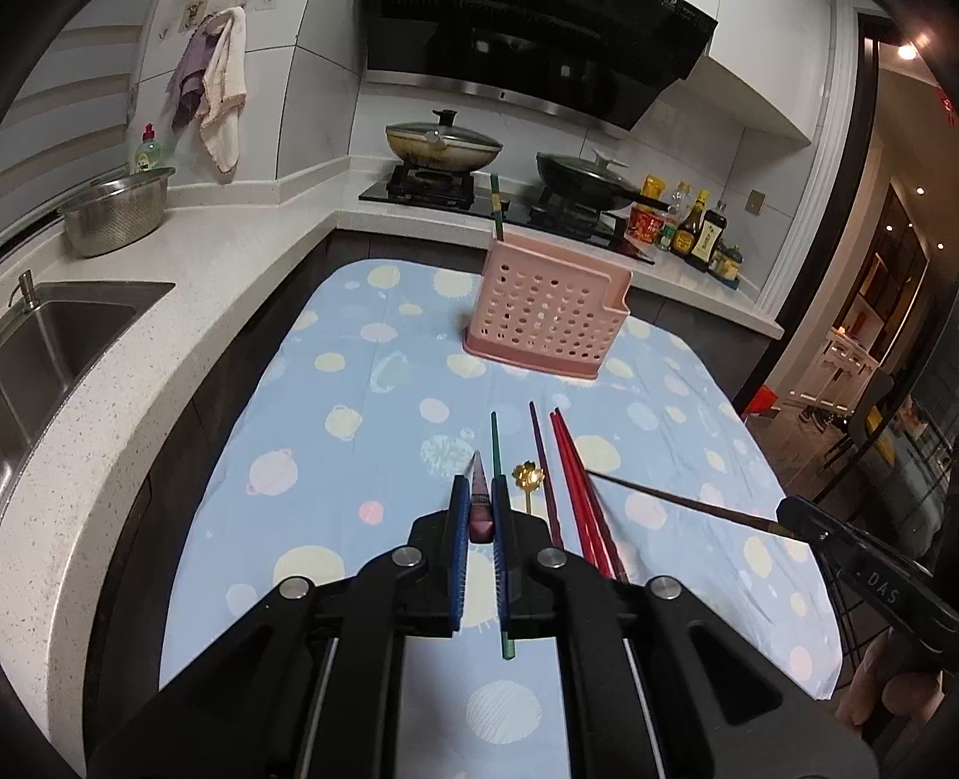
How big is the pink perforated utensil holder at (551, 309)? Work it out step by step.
True span: about 15.7 cm
Edges: (535, 369), (567, 248)
Apparent span = sqrt((567 - 535)^2 + (369 - 248)^2) = 125 px
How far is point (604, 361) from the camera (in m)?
0.522
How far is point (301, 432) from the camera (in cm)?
29.5
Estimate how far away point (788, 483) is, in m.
1.641
